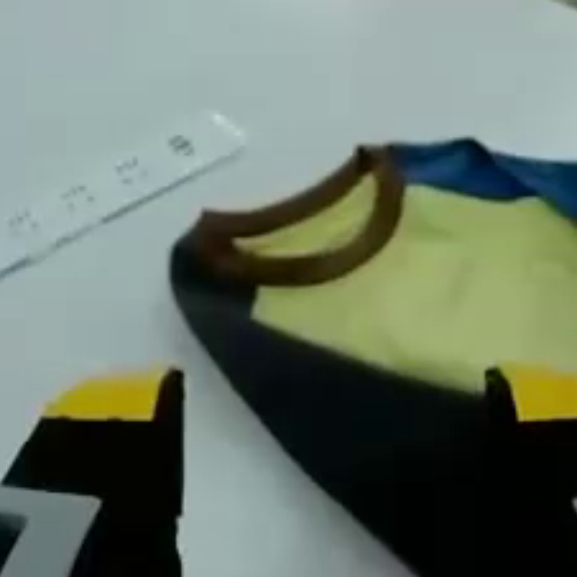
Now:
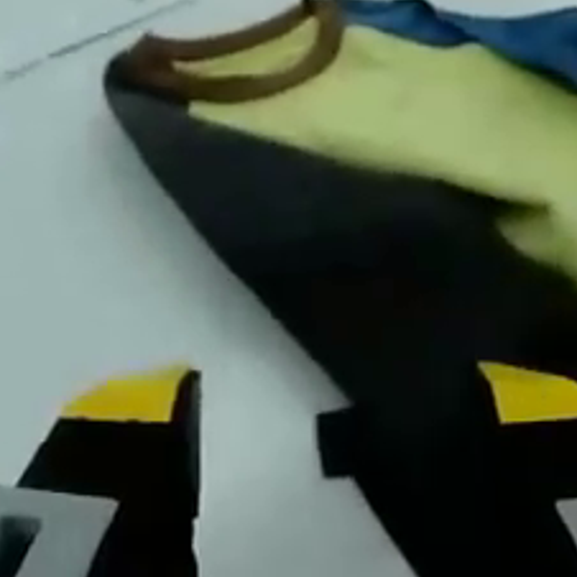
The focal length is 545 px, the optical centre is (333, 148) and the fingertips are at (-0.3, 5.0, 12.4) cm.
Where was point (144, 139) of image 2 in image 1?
[223, 356]
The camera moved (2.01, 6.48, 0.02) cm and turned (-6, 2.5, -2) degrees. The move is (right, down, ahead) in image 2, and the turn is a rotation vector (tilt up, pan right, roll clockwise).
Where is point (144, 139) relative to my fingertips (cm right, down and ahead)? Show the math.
In image 1: (223, 356)
Lens distortion: too large to triangulate
Estimated depth ≈ 21.5 cm
Right of the camera ≈ -7.8 cm
Down from the camera ≈ -0.4 cm
From the fingertips = (right, down, depth) − fingertips = (-7.8, -0.4, 21.5) − (-0.3, 5.0, 12.4) = (-7.5, -5.4, 9.1) cm
If I closed now, would that point be between the fingertips? no
